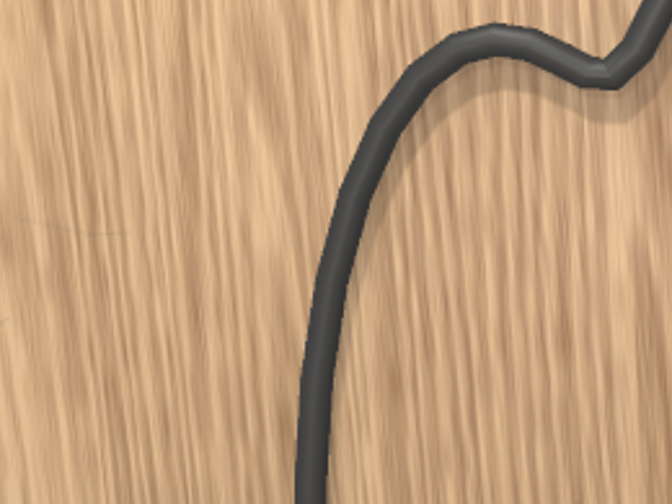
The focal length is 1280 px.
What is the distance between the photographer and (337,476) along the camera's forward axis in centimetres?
24.6

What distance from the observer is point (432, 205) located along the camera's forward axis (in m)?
0.230

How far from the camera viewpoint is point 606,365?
225 millimetres

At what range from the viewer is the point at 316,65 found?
232 mm
